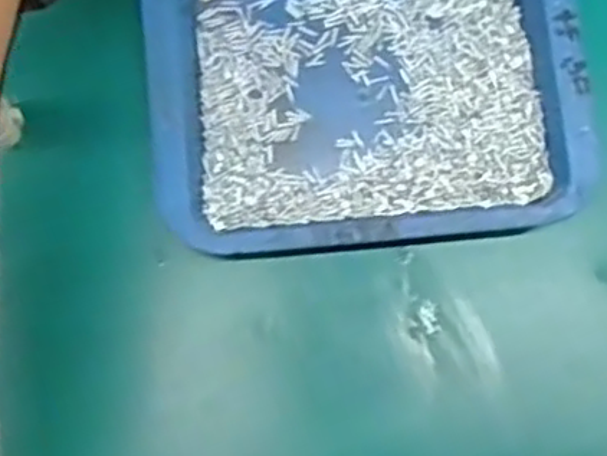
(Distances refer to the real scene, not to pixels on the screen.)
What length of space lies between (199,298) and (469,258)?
0.398ft

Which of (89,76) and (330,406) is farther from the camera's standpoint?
(330,406)

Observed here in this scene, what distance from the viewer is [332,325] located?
407 mm

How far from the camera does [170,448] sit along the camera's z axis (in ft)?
1.27

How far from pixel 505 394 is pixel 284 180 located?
146 millimetres

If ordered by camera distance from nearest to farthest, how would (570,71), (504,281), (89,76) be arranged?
(570,71)
(89,76)
(504,281)

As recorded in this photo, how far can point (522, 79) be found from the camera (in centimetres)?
33.8

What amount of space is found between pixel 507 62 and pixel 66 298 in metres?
0.20

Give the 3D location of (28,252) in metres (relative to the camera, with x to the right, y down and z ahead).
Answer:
(-0.109, 0.010, 0.357)

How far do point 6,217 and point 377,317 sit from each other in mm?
165

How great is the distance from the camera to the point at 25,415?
35.3 cm

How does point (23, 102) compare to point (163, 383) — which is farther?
point (163, 383)

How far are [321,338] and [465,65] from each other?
140 millimetres

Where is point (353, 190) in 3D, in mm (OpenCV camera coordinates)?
(19, -14, 334)

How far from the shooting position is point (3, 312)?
350 mm

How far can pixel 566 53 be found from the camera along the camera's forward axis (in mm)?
326

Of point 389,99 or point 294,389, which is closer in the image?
point 389,99

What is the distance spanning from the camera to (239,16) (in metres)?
0.35

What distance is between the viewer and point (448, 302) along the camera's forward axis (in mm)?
403

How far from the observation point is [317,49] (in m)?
0.35

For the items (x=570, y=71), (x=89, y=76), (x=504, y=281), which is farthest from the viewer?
(x=504, y=281)

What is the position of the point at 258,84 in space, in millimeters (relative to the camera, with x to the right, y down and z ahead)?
(-17, -55, 344)

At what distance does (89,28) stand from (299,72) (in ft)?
0.29
